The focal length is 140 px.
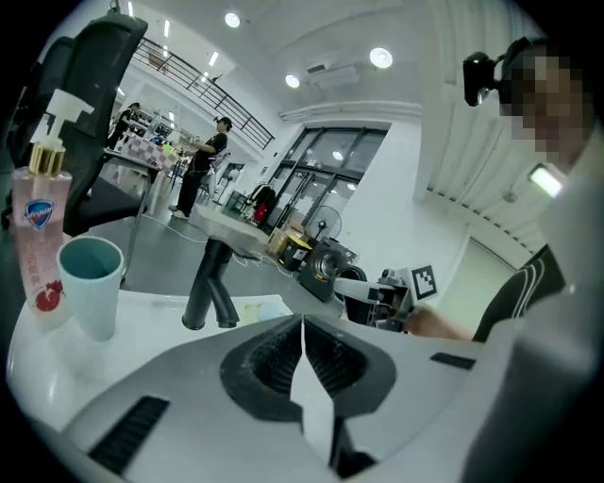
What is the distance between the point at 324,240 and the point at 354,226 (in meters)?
1.008

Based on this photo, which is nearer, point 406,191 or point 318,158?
point 406,191

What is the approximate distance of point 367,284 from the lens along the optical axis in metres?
0.221

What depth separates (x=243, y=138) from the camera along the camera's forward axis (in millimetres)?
4969

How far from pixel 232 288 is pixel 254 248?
4.963 ft

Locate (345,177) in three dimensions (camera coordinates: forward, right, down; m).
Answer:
(3.696, 1.253, -1.868)

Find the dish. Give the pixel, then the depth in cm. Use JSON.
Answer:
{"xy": [254, 309], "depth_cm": 39.1}

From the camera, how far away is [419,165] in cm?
158.5

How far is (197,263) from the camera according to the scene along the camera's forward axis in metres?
1.206

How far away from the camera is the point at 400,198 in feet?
8.150

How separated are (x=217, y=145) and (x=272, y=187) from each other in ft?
11.523

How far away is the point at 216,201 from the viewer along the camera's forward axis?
17.630ft

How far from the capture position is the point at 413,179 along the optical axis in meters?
2.377

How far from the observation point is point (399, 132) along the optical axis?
8.890 feet

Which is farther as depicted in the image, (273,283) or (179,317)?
(273,283)

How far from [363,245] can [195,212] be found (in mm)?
3421

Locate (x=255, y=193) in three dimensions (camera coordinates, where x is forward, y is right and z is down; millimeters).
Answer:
(4613, -1562, -1731)

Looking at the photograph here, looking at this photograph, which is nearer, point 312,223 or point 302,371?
point 302,371

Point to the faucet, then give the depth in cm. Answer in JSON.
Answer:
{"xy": [209, 288], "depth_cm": 19.5}
